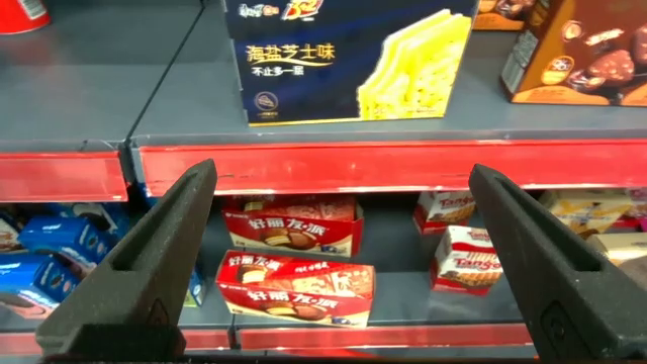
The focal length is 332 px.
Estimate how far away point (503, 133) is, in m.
0.263
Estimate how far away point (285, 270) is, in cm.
52.2
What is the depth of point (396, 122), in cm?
27.2
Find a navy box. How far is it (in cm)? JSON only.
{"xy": [354, 55], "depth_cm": 23.2}
